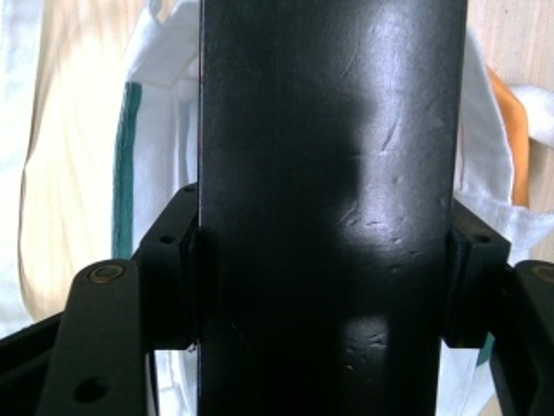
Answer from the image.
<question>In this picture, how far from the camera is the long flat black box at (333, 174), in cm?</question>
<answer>~7.6 cm</answer>
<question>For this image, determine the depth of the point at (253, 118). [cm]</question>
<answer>~7.6 cm</answer>
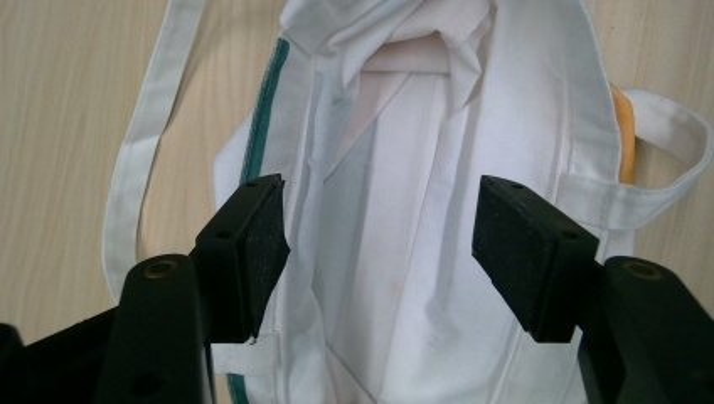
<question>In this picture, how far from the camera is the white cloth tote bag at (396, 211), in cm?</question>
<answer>~24.8 cm</answer>
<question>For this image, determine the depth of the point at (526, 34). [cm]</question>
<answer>~19.8 cm</answer>
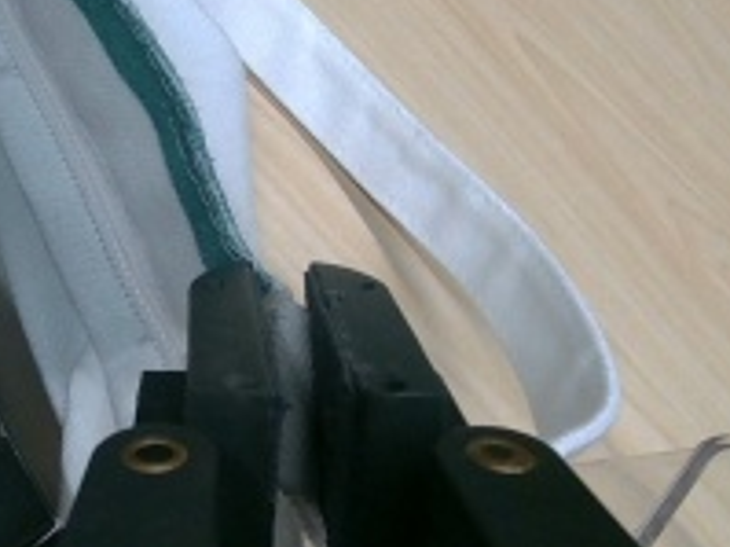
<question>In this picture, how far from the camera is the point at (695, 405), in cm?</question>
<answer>~26.0 cm</answer>
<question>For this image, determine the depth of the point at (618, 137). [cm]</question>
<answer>~28.3 cm</answer>
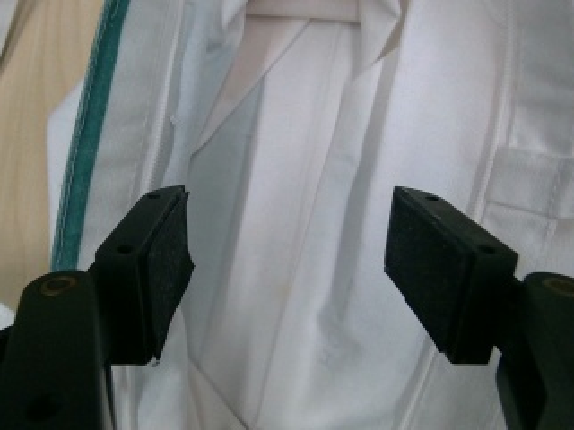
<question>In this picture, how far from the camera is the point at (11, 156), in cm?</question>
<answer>~22.7 cm</answer>
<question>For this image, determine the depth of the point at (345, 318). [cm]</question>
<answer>~18.7 cm</answer>
